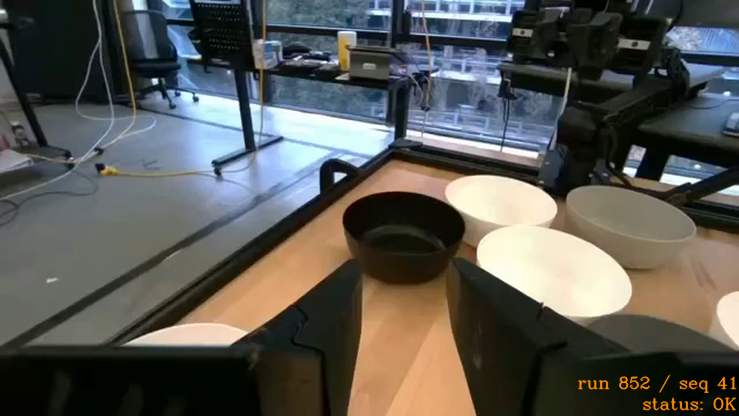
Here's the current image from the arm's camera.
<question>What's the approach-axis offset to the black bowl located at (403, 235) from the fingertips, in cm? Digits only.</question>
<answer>40.9</answer>
